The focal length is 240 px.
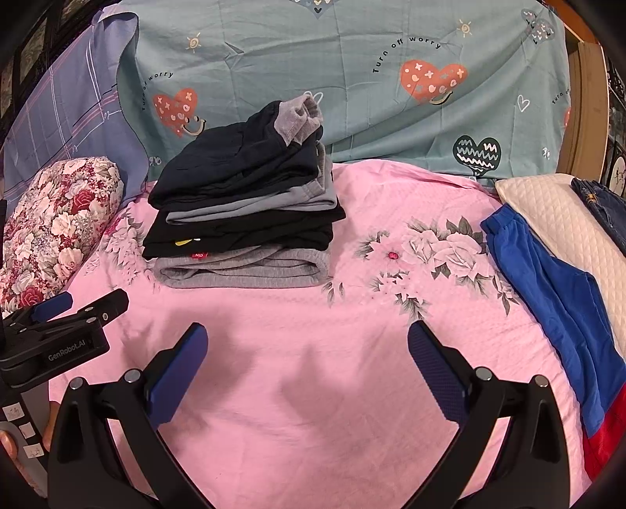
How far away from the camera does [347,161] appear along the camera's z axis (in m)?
0.492

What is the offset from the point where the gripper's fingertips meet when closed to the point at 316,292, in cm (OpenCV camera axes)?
(0.7, 1.0, 17.4)

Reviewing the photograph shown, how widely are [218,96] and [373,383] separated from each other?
0.587 metres

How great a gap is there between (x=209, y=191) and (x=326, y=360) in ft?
0.741

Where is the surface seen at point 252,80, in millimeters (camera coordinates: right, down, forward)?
(-122, -368, 400)

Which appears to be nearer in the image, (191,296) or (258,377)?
(258,377)

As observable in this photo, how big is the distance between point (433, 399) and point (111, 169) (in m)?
0.781

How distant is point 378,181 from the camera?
455 millimetres

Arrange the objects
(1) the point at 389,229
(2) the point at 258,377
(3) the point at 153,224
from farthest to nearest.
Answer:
(1) the point at 389,229, (3) the point at 153,224, (2) the point at 258,377

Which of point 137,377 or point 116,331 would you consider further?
point 116,331

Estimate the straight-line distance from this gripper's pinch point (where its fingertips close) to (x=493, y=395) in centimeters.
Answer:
9.8

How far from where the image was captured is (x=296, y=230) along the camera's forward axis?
0.880 ft

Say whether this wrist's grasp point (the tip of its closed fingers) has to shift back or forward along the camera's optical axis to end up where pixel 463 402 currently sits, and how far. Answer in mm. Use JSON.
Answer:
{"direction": "back", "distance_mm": 72}

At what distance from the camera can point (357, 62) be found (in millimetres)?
362

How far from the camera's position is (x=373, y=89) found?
1.288 feet

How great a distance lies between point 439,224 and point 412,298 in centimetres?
17.2

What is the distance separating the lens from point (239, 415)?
0.191 m

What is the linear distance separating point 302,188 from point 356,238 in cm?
14.8

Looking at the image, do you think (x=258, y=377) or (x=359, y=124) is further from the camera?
(x=359, y=124)

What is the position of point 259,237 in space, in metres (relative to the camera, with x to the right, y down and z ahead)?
(-0.057, -0.020, 0.266)

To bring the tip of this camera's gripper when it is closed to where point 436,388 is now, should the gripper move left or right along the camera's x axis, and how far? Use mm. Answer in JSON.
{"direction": "right", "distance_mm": 50}

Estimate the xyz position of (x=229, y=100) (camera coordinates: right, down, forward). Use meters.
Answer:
(-0.179, -0.342, 0.428)

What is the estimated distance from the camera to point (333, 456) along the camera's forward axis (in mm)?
157

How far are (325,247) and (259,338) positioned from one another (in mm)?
133

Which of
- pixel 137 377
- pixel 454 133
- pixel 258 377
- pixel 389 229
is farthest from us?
pixel 454 133

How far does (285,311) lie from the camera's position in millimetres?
287

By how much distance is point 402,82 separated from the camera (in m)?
0.369
